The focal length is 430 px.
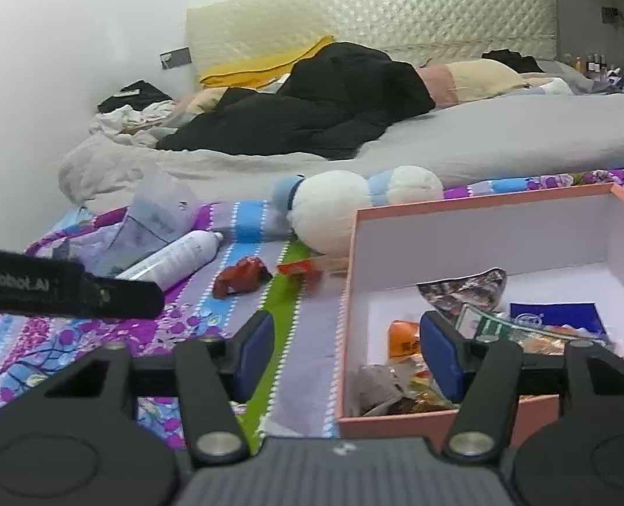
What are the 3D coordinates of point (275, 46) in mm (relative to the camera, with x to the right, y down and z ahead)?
(-186, -965, 1852)

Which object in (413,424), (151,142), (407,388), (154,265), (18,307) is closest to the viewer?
(18,307)

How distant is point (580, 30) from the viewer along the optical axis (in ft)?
5.406

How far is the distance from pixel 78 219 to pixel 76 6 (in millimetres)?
1373

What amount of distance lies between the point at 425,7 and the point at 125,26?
156.8cm

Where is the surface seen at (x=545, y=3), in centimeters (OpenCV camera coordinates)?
(111.8, -120.2, 160.3)

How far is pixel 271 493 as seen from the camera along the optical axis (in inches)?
1.95

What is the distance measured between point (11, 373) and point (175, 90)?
1982 mm

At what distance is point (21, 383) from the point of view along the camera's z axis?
0.432 meters

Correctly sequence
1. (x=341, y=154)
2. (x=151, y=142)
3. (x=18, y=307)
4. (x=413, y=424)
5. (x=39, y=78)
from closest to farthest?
(x=18, y=307), (x=413, y=424), (x=341, y=154), (x=151, y=142), (x=39, y=78)

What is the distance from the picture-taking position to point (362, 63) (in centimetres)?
100.1

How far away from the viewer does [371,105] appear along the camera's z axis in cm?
100.0

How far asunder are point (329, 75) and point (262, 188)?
1.356 feet

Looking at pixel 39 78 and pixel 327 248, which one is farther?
pixel 39 78

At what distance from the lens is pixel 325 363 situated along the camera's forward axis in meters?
0.449

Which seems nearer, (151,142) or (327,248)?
(327,248)

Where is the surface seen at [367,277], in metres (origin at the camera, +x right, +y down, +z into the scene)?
(0.070, 0.031, 0.539)

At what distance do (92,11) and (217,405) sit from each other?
93.08 inches

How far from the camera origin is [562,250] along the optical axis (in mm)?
485

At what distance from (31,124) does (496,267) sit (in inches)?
67.19

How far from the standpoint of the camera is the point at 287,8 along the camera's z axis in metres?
1.777

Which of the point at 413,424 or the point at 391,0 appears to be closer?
the point at 413,424

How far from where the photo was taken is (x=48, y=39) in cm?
144.5
